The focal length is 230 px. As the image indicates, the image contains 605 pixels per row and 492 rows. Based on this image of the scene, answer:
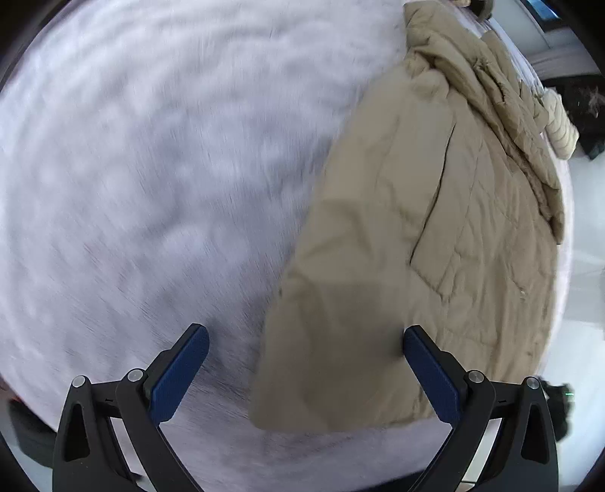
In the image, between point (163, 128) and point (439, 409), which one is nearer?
point (439, 409)

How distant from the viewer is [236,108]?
0.390ft

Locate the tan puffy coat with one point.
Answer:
(435, 227)

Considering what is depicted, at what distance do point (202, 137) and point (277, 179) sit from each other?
0.174 feet

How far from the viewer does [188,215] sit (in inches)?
4.49

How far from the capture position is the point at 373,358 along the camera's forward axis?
0.106 meters

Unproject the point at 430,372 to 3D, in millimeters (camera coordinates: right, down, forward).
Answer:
(52, 47, 77)

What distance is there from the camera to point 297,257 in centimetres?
10.1

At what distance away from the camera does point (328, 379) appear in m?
0.099

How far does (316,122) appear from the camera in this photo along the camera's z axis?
0.136 meters

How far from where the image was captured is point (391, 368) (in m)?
0.110

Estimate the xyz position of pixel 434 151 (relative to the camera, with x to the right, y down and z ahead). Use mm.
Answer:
(87, -71, 127)

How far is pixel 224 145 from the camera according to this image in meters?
0.118

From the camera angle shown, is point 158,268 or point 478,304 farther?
point 478,304

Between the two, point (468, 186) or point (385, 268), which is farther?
point (468, 186)

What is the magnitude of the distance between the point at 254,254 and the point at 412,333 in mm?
92

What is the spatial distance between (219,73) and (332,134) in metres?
0.091

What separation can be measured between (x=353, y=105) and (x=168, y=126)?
0.426 ft

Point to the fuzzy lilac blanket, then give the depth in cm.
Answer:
[151,170], 10.4 cm
